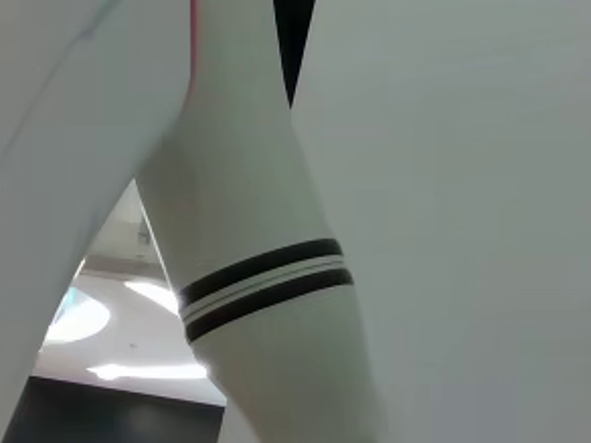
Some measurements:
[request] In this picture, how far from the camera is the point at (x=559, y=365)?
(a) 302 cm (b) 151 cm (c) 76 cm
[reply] c
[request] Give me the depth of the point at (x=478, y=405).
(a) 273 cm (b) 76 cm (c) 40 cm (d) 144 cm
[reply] b
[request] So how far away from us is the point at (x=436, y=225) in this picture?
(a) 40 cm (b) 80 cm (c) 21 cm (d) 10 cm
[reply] b
